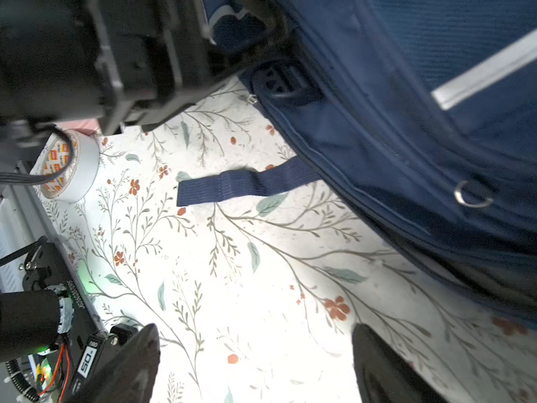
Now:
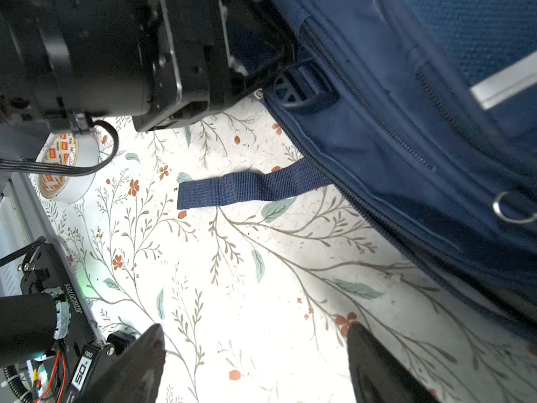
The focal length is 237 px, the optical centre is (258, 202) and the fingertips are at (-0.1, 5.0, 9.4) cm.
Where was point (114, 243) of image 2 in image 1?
[116, 241]
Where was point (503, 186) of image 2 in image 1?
[464, 176]
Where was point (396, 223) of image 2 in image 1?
[375, 212]
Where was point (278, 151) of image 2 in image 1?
[271, 151]
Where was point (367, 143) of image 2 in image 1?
[350, 140]
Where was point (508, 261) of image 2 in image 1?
[468, 241]
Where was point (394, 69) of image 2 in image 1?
[370, 76]
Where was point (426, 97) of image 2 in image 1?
[398, 101]
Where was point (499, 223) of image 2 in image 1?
[462, 209]
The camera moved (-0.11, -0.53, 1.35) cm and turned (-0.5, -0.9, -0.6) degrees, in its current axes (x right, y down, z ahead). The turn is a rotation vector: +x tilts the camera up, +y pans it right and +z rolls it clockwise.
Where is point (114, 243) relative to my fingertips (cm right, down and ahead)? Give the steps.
In image 1: (116, 241)
Lens distortion: small
With the camera's turn undone = (116, 241) rotated by (0.5, 0.9, 0.6) degrees = (121, 237)
Parallax in x = 121 - 114 = 7 px, too small to triangulate
Depth: about 26.2 cm
Right of the camera: about -15.9 cm
Down from the camera: about 4.3 cm
Offset = (right, down, depth) - fingertips = (-15.9, 4.3, 26.2) - (-0.1, 5.0, 9.4) = (-15.8, -0.7, 16.8) cm
Would closing now pinch that exact spot? no
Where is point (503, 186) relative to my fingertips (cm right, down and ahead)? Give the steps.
In image 1: (464, 176)
Lens distortion: small
With the camera's turn undone = (464, 176) rotated by (0.5, 0.9, 0.6) degrees = (471, 176)
Parallax in x = 471 - 503 = -32 px
Pixels from centre = 471 - 258 = 213 px
Depth = (focal length * move right - pixels from centre * move ahead) / parallax = (237 * (-0.11) - 213 * 1.35) / (-32) = (-26.07 - 287.55) / (-32) = -313.62 / (-32) = 9.8 cm
Right of the camera: about 10.3 cm
Down from the camera: about -0.6 cm
Offset = (right, down, depth) - fingertips = (10.3, -0.6, 9.8) - (-0.1, 5.0, 9.4) = (10.4, -5.6, 0.4) cm
Would closing now pinch that exact spot? no
